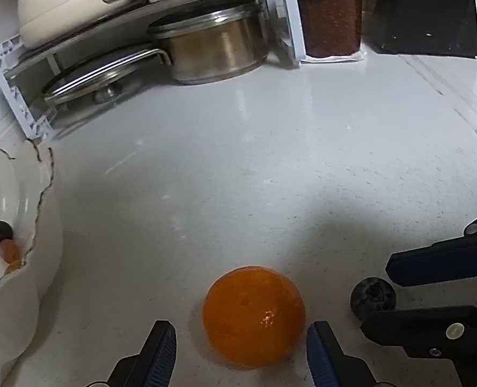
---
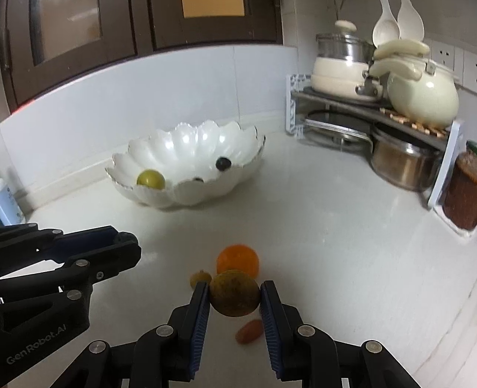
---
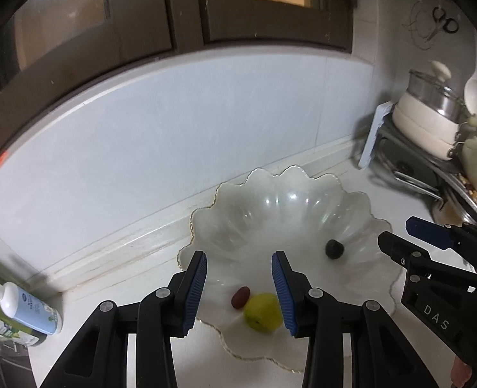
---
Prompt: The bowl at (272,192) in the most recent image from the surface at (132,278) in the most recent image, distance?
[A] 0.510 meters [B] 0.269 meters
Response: [B]

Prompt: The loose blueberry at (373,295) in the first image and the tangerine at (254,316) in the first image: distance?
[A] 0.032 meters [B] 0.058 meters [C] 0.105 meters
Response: [B]

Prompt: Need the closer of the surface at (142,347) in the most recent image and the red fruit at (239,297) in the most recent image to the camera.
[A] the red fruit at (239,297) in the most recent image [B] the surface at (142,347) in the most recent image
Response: [B]

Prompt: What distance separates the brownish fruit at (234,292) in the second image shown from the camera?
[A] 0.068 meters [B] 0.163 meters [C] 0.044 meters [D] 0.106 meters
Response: [D]

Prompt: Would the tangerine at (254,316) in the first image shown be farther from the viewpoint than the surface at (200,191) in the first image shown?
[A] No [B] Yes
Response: [A]

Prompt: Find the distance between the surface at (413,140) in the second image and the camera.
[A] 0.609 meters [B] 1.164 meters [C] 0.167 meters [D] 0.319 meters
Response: [D]

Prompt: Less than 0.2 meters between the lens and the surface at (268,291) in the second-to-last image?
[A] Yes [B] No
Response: [A]

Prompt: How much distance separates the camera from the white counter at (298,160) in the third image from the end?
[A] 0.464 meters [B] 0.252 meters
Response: [B]

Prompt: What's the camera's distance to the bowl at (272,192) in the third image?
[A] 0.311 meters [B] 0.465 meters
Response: [A]

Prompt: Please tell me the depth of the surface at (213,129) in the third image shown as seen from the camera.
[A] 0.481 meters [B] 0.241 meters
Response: [B]

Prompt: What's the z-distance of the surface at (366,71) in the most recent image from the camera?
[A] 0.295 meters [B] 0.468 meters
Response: [A]

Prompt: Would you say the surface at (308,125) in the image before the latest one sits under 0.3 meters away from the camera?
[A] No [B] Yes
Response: [A]

